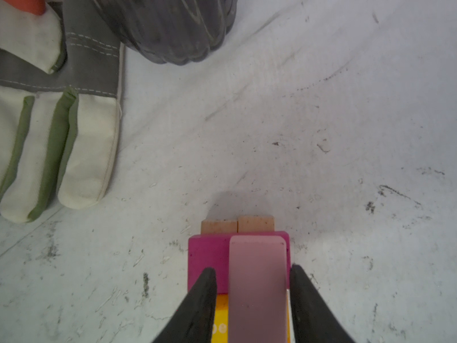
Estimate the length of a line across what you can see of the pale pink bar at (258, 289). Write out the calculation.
Real size ~ 2.9 cm
Edge pixels: (228, 289), (286, 289)
Size in the image = 286 - 228 = 58 px
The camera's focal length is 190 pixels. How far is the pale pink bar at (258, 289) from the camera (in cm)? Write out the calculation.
Distance = focal length * real size / size in the image = 190 * 2.9 / 58 = 9.5 cm
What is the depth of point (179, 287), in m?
0.14
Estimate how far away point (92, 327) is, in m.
0.13
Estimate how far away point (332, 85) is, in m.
0.16
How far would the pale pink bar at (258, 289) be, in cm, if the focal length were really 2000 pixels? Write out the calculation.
Distance = focal length * real size / size in the image = 2000 * 2.9 / 58 = 100.0 cm
